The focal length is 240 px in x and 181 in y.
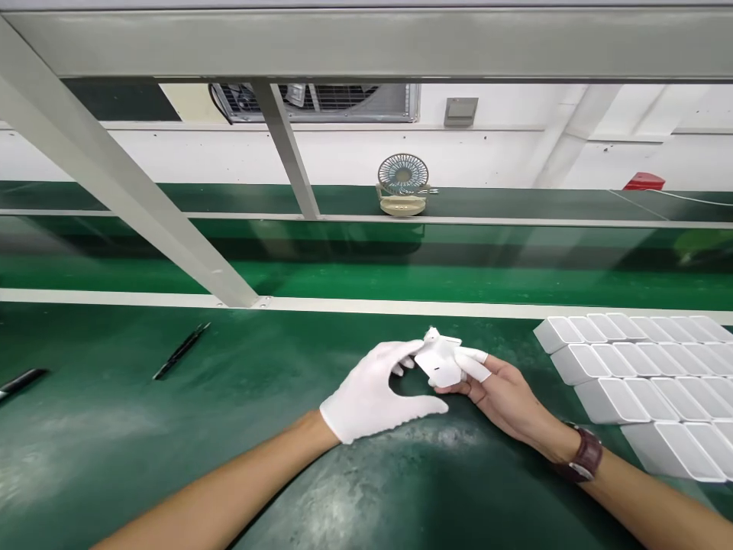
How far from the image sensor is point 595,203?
41.40 inches

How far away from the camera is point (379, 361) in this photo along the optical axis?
280mm

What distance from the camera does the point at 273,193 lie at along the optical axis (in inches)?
48.41

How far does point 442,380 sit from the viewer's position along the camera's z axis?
0.885 ft

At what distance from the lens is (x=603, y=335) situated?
0.310m

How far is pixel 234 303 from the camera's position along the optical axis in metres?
0.488

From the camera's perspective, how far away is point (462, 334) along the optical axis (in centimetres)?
39.1

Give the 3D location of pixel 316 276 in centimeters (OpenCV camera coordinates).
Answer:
(-11.0, 0.5, 56.3)

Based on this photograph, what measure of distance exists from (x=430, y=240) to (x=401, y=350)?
716 millimetres

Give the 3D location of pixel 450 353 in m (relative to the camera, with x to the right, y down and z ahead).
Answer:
(0.106, 0.132, 0.288)

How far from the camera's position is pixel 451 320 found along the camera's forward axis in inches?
16.33

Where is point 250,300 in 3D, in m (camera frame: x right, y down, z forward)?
(-0.224, 0.066, 0.503)

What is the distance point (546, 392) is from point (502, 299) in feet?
0.715

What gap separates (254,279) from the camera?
0.575m
